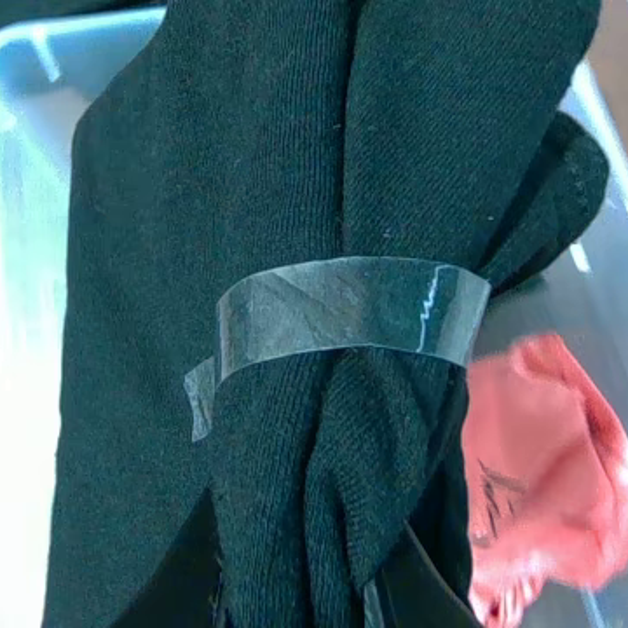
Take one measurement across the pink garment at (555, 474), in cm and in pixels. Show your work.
Actual span ~ 12.3 cm
Opposite edges: (549, 335), (560, 581)
Apparent span = sqrt((560 - 549)**2 + (581 - 335)**2) = 246 px
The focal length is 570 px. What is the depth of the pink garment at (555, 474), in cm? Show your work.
Depth = focal length * actual span / apparent span = 570 * 12.3 / 246 = 28.5 cm
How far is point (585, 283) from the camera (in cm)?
38.3
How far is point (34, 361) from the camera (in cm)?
33.8
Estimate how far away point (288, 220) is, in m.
0.090
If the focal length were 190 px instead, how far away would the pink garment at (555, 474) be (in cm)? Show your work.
Depth = focal length * actual span / apparent span = 190 * 12.3 / 246 = 9.5 cm
